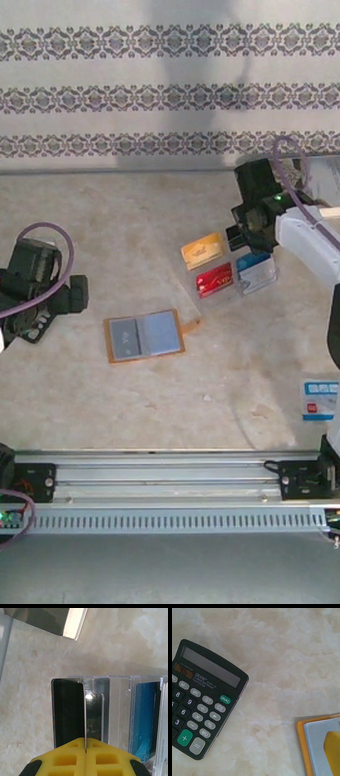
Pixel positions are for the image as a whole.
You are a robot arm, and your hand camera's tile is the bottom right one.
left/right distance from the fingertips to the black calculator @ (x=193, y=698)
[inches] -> left by 3 inches
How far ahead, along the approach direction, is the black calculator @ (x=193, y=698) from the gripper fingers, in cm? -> 13 centimeters
